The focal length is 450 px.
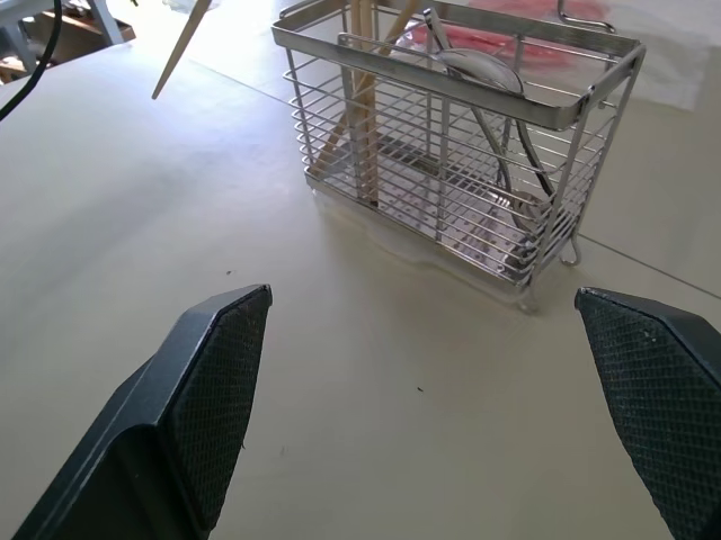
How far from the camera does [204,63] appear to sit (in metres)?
0.60

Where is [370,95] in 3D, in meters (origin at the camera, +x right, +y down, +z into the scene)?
(0.010, -0.116, 0.292)

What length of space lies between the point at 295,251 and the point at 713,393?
291 mm

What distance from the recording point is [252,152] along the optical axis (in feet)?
1.43

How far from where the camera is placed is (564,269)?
291mm

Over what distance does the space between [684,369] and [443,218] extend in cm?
22.9

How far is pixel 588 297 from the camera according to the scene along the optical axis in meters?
0.10

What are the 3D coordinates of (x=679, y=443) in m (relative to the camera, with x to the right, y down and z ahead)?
(0.049, 0.026, 0.067)

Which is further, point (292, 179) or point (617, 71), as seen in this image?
point (292, 179)

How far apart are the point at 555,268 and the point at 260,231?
21.9cm

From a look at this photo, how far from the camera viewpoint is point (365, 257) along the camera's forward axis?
1.057 ft

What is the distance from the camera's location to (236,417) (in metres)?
0.08

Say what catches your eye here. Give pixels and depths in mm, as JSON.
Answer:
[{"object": "metal spoon", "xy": [478, 73], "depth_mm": 203}]

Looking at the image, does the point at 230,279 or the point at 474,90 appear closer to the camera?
the point at 474,90

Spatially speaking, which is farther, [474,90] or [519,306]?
[519,306]

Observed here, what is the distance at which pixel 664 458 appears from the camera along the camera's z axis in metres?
0.07

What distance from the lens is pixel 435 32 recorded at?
9.25 inches

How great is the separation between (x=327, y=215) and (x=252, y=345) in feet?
0.91
